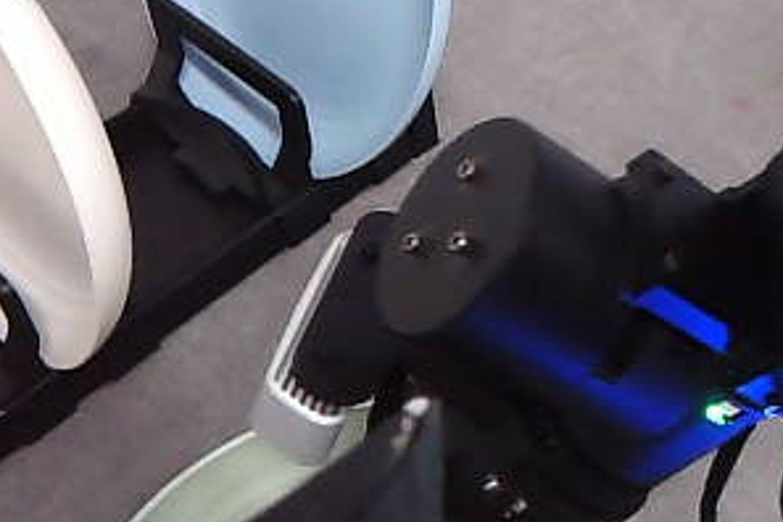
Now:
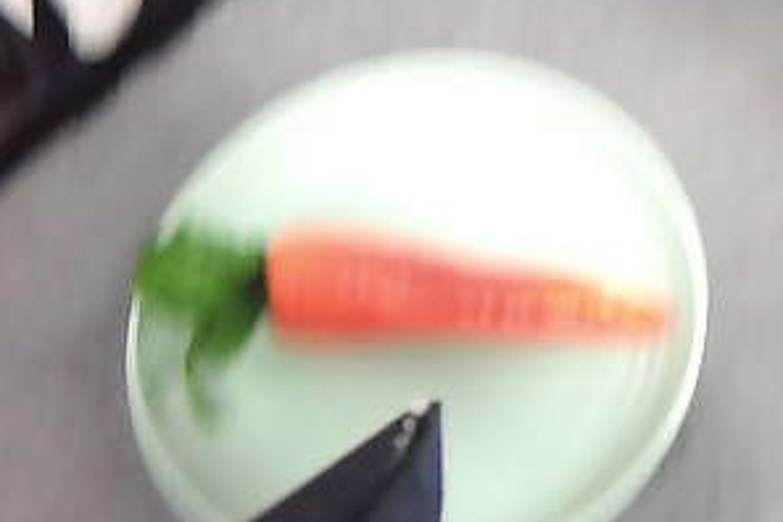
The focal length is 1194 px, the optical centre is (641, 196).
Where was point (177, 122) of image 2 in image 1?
[132, 438]
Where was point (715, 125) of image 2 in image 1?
hidden
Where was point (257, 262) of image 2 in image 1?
out of view
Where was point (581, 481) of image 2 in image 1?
out of view
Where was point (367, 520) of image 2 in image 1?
on the gripper
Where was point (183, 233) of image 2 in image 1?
out of view
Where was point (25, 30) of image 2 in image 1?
out of view
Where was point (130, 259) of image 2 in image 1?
out of view
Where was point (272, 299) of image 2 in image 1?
out of view
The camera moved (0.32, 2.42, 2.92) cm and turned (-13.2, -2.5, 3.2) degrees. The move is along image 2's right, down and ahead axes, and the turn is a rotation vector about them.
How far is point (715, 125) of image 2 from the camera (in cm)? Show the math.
Same point in image 1: hidden, so can't triangulate
Estimated depth ~ 48.6 cm
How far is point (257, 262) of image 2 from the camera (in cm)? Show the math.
Same point in image 1: out of view, so can't triangulate
Estimated depth ~ 43.8 cm
